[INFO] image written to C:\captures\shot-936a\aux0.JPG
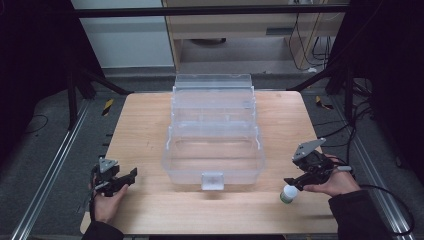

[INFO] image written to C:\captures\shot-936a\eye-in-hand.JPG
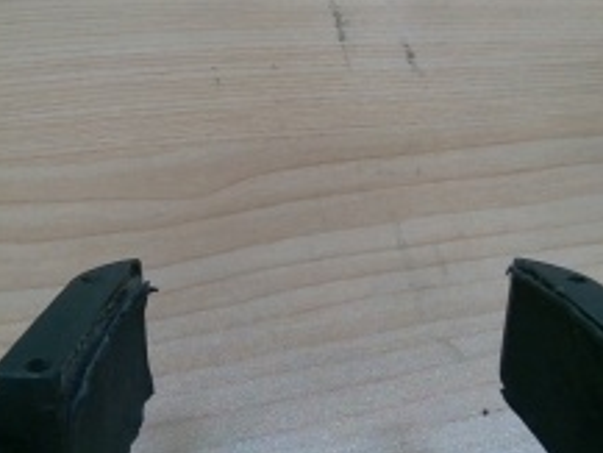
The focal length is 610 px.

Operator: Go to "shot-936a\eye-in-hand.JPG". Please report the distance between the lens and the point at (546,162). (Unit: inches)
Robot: 7 inches
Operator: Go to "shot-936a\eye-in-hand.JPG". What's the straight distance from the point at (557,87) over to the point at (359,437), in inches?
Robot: 5 inches
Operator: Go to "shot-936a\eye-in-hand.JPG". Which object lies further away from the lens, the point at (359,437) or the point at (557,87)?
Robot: the point at (557,87)
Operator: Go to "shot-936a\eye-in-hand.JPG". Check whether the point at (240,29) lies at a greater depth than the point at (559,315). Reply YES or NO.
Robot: YES
